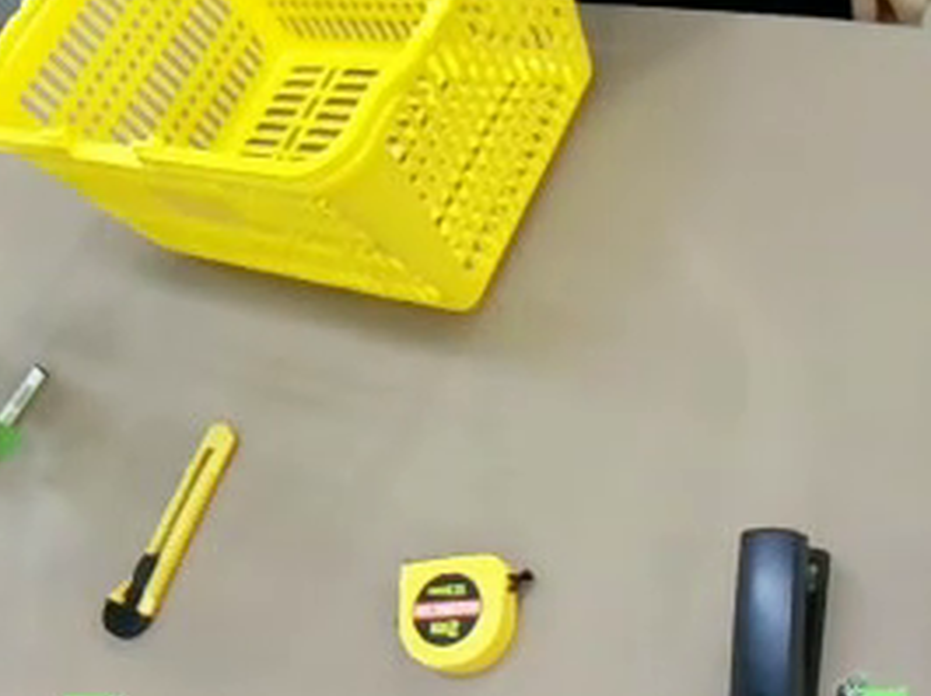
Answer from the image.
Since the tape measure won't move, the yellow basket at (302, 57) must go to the right in the image to meet it.
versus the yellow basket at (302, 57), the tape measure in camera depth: closer
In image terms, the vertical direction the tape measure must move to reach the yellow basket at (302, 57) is up.
